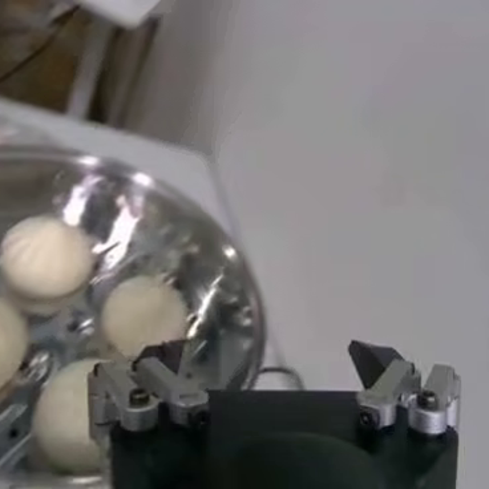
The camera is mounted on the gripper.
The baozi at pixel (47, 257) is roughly 8 cm across.
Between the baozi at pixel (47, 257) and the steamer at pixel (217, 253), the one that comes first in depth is the baozi.
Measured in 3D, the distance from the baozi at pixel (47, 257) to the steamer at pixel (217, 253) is 15 cm.
